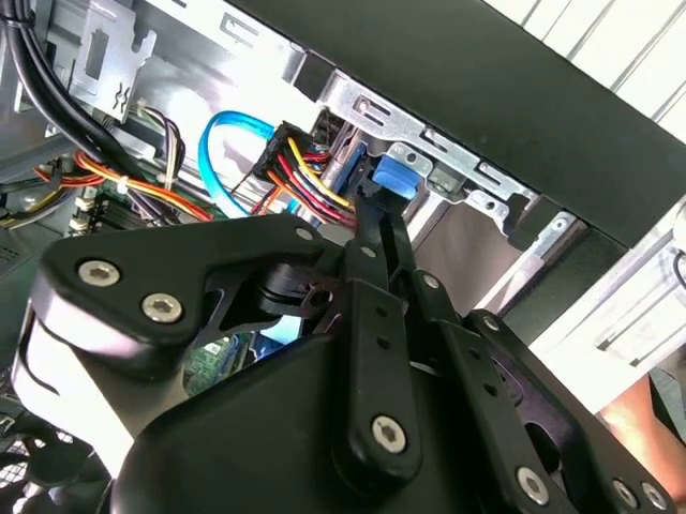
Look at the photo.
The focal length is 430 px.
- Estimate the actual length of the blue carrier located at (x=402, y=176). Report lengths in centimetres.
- Roughly 1.7 centimetres at its longest.
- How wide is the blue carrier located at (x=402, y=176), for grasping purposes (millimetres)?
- 10 millimetres, roughly.
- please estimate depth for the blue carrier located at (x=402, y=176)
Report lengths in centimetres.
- The depth is 15.6 centimetres.
